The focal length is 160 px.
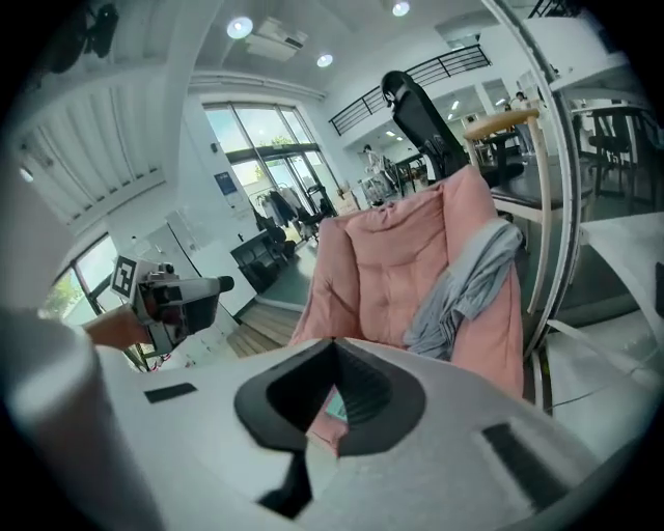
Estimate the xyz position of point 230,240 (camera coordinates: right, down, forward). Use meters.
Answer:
(-1.836, -0.382, 2.515)

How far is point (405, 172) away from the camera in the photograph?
2.828 m

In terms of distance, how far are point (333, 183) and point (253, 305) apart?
4.631 meters

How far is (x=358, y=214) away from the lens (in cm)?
63.2

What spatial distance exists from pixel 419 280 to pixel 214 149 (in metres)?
3.975

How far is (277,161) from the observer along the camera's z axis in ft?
12.137

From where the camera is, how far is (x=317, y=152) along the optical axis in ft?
15.800

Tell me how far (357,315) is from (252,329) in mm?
1769

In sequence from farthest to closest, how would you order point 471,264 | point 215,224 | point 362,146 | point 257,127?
point 362,146 > point 257,127 > point 215,224 > point 471,264

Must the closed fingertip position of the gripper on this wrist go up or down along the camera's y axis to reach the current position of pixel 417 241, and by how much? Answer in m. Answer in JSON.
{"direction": "up", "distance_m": 0.119}

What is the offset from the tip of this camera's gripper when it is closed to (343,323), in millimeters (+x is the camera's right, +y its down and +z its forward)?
(50, 179, 453)

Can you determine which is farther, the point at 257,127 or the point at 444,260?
the point at 257,127

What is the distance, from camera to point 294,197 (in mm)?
3281

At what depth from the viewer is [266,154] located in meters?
3.410

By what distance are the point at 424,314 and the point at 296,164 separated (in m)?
4.998

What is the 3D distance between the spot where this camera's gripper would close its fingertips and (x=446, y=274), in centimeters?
40.2

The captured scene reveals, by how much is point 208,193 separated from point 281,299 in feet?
7.751

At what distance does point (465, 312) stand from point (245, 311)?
8.415 ft

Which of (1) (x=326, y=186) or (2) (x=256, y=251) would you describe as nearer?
(2) (x=256, y=251)

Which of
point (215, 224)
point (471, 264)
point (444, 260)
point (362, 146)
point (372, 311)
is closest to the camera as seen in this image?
point (471, 264)

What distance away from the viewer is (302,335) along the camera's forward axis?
514 mm

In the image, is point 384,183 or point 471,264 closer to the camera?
point 471,264

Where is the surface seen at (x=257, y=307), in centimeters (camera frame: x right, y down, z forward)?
(-110.5, 68.5, 212.8)

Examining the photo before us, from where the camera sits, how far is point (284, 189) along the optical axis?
326.7 centimetres

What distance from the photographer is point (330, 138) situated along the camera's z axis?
479.3 cm

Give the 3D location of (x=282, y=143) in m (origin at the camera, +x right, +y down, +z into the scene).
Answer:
(-1.459, -3.450, 3.822)

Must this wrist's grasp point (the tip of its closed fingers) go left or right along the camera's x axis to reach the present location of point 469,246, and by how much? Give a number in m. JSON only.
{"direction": "right", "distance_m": 0.332}
